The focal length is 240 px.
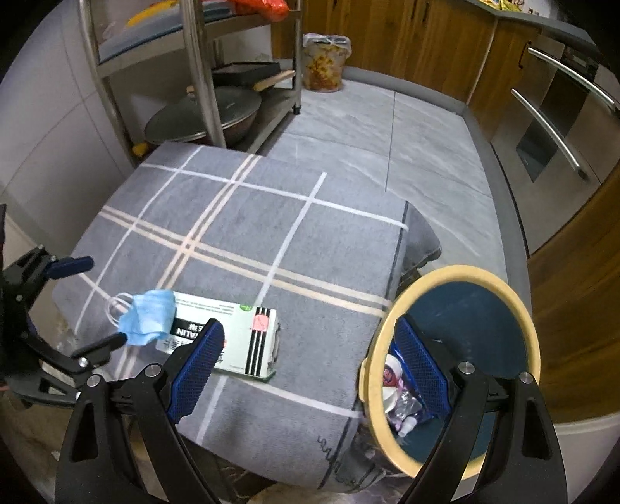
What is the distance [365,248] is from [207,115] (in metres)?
0.377

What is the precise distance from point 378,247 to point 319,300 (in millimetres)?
103

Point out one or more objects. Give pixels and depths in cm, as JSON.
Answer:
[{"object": "blue bin", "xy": [465, 310], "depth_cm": 29.3}]

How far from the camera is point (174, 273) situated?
10.53 inches

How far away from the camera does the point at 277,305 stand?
0.256 m

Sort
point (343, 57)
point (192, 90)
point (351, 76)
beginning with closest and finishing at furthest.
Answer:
point (192, 90)
point (343, 57)
point (351, 76)

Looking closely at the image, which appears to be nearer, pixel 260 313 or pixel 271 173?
pixel 260 313

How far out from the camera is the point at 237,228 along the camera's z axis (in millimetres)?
304

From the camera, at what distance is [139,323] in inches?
7.10

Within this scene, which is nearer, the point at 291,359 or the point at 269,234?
the point at 291,359

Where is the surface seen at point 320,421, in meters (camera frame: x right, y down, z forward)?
(0.009, 0.161, 0.192)

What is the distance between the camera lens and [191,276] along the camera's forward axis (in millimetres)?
268

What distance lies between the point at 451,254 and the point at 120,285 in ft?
2.360

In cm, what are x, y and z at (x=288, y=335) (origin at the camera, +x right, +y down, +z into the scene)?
(-2.3, 8.2, 23.9)

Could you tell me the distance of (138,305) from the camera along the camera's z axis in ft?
0.607

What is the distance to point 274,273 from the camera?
274 mm

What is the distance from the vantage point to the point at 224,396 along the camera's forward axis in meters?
0.202

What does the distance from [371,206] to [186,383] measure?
311 millimetres
